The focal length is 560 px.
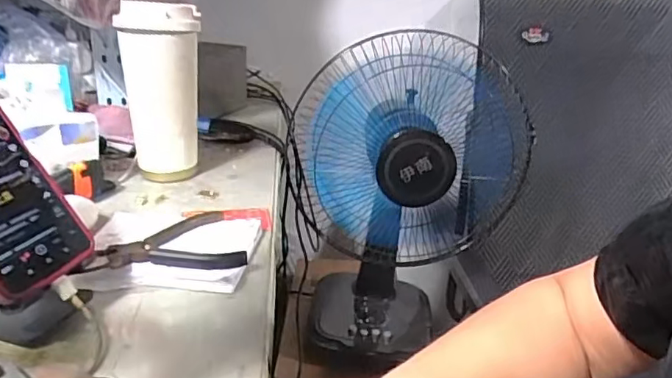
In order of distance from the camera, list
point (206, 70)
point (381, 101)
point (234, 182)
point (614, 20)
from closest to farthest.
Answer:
point (234, 182) → point (381, 101) → point (206, 70) → point (614, 20)

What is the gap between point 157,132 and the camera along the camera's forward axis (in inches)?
25.22

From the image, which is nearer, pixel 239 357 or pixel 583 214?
pixel 239 357

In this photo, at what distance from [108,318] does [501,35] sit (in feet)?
3.091

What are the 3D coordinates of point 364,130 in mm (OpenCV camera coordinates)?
(38, -79, 752)

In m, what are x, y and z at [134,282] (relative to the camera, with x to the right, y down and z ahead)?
(-0.160, 0.074, 0.442)

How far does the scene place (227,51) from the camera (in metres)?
0.887

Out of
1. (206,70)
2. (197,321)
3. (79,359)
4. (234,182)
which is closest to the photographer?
(79,359)

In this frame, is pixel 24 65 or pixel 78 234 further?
pixel 24 65

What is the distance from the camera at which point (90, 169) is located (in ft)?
1.884

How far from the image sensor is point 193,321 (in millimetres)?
410

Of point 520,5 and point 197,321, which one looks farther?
point 520,5

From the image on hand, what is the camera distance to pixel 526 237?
1.132m

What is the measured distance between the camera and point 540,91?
1095 mm

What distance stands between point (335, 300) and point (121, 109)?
0.511 meters

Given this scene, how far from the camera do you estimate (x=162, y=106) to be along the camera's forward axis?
2.067 feet

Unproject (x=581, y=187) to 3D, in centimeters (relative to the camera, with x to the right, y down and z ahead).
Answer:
(49.9, -0.4, 113.7)

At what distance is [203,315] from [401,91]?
1.540 ft

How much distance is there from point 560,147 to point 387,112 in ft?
1.683

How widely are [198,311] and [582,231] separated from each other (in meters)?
0.952

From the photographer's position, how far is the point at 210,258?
1.511 ft

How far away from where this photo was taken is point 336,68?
0.724 metres

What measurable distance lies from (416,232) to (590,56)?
24.10 inches
